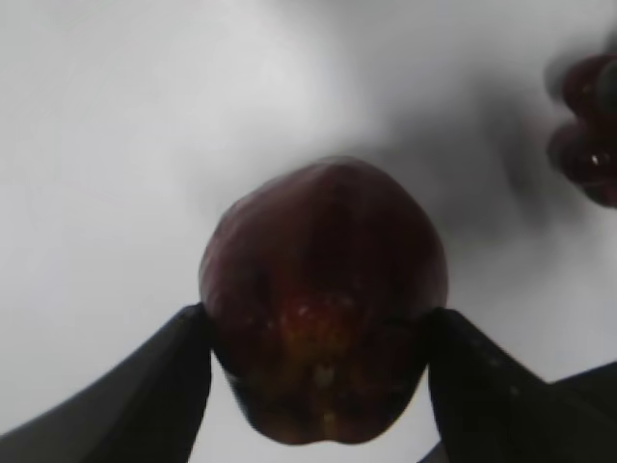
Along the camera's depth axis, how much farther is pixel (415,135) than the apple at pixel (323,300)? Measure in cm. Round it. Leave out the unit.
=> 7
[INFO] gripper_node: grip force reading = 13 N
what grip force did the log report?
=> 13 N
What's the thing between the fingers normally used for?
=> Eating, if it's real fruit
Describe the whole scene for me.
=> A close-up, slightly blurry wrist-camera view shows a shiny dark red apple-like object between two black gripper fingers. The surface behind it is plain and whitish-grey with soft shadows. Some smaller glossy dark red rounded shapes are partly visible at the upper right edge.
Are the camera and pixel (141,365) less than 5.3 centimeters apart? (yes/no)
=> no
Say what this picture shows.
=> A dark red, apple-like fruit sits between two dark gripper fingers over a pale surface, with part of another dark red item at the right edge.
